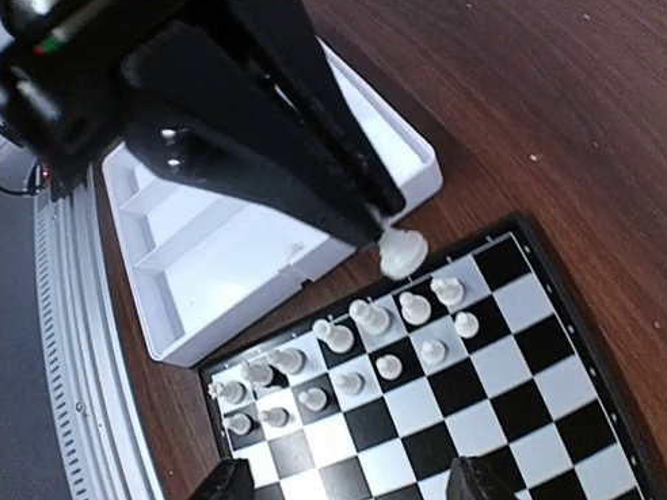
Query: How far is point (445, 235) located from point (406, 435)? Report lengths in mm.
Result: 150
Query: Between point (601, 49) and point (57, 100), what's closest to the camera?
Result: point (57, 100)
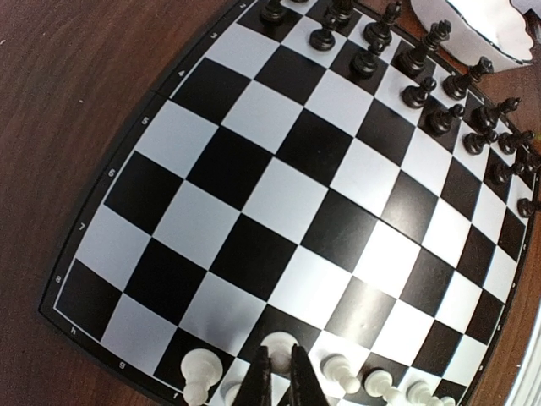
Query: How far is point (63, 13) located from point (396, 134)? Report lengths in mm.
Result: 267
Query: Between point (518, 178) and point (284, 239), what's closest to the camera?
Result: point (284, 239)
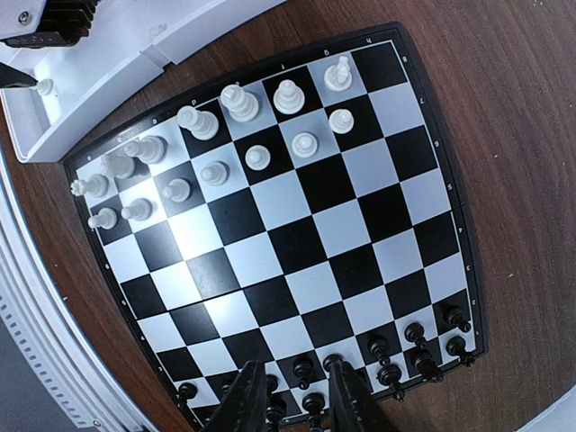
Query: How far is point (121, 357) located from point (73, 262)? Report lengths in mm.
Result: 100
Query: Between point (398, 166) and point (121, 357), what's closest to the camera?
Result: point (398, 166)
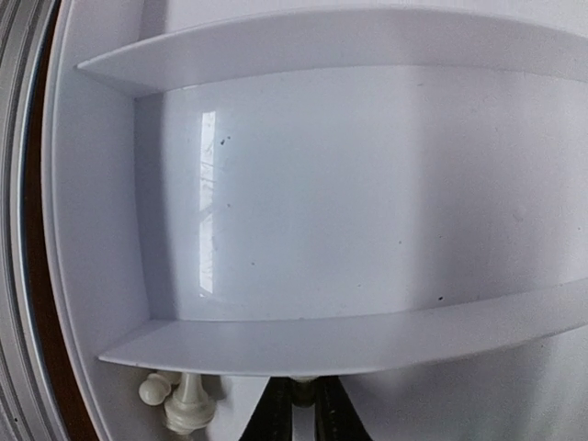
Query: How far is point (301, 252) located from point (142, 97)? Report lengths in mm.
Result: 74
